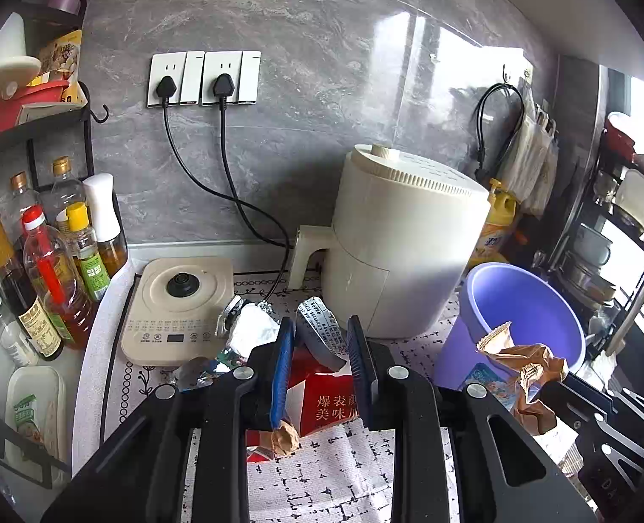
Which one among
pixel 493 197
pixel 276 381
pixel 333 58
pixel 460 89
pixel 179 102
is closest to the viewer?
pixel 276 381

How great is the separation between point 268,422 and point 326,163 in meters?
0.437

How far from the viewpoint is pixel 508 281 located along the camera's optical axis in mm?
312

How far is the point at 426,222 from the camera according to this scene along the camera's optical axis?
0.277 meters

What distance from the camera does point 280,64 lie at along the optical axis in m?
0.318

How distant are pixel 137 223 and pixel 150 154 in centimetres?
13.3

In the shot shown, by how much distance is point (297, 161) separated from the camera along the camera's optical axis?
0.424m

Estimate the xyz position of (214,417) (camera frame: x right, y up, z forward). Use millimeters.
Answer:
(-29, -43, 58)

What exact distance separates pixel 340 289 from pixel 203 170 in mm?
291

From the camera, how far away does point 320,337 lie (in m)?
0.107

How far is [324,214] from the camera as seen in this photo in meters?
0.499

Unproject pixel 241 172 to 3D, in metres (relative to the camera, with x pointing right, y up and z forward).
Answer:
(-0.134, 0.149, 0.406)

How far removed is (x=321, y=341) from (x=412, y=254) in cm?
22.6

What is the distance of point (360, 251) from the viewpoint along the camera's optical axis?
32.1 centimetres

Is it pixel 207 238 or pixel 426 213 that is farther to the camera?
pixel 207 238

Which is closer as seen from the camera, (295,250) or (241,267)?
(295,250)

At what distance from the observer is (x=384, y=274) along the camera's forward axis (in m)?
0.319

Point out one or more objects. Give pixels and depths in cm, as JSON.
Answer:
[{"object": "cooker plate", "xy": [179, 301], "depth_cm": 35.3}, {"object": "red carton", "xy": [330, 401], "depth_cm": 11.3}]
